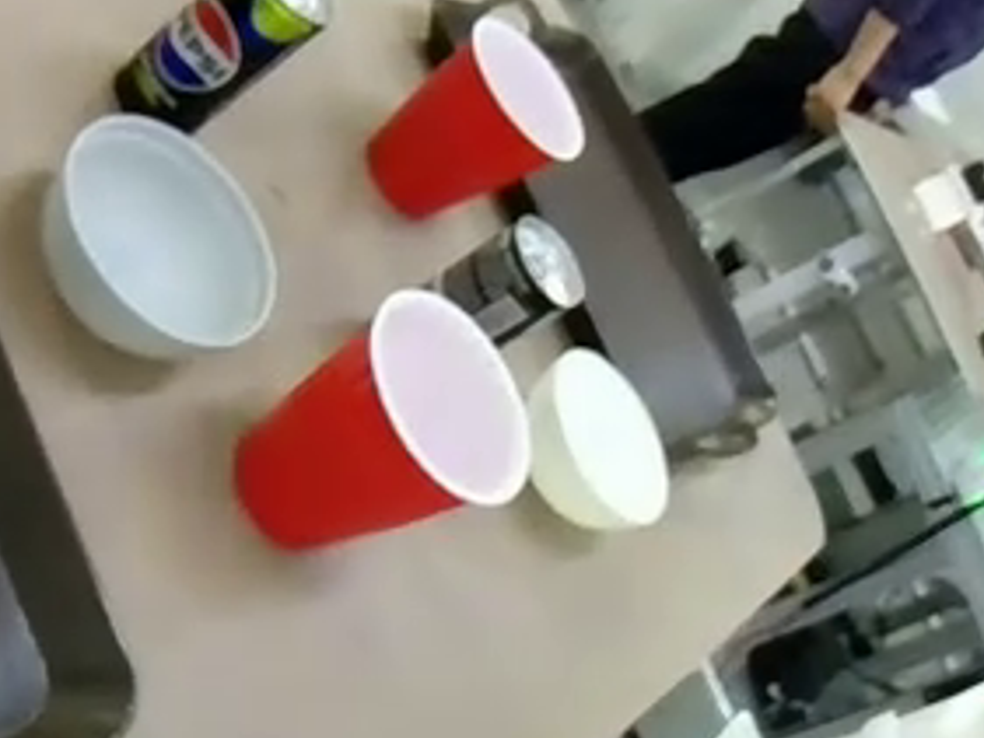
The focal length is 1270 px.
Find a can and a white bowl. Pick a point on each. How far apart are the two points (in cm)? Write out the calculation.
Can: at (246, 26), depth ≈ 56.0 cm
White bowl: at (159, 253), depth ≈ 57.7 cm
Gap across the image ≈ 11.1 cm
Depth gap = 57.7 − 56.0 = 1.7 cm
Distance = √(gap across the image² + depth gap²) = √(11.1² + 1.7²) = 11.2 cm
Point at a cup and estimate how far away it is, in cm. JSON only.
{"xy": [407, 428], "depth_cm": 49.8}
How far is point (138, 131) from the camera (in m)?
0.548
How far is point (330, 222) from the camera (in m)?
0.714
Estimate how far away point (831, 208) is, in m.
3.616
